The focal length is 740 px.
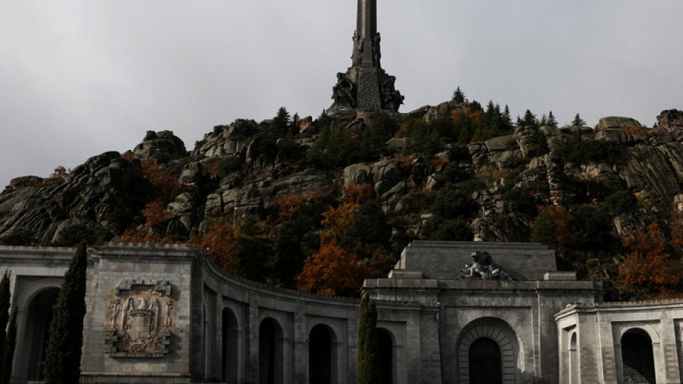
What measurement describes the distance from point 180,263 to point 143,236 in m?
39.1

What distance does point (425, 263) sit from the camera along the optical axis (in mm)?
47532

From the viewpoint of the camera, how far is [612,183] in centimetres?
7592

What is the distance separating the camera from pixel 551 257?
1905 inches

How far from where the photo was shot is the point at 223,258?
189 ft

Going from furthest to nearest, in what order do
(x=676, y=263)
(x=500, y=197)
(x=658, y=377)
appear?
(x=500, y=197) → (x=676, y=263) → (x=658, y=377)

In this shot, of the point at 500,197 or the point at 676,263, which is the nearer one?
the point at 676,263

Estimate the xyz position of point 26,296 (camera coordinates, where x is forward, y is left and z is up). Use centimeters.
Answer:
(3511, 1409, -475)

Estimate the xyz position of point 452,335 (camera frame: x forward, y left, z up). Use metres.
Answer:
(44.69, -6.86, -8.86)

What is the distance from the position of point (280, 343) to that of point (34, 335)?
1188cm

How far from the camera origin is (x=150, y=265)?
107ft

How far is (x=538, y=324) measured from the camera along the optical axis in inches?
1759

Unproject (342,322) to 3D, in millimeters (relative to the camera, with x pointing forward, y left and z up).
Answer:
(42370, -128, -7478)

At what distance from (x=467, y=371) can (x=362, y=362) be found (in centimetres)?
1610

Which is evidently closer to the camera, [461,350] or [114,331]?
[114,331]

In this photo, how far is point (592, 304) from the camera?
42.3m

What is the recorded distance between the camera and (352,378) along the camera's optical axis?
41.3 m

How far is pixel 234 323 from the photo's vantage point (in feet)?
125

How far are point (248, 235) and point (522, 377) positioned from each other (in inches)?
1127

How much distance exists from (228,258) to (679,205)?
43.7 metres

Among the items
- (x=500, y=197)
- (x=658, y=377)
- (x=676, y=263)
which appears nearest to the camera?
(x=658, y=377)

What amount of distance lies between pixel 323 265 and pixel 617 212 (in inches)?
1220
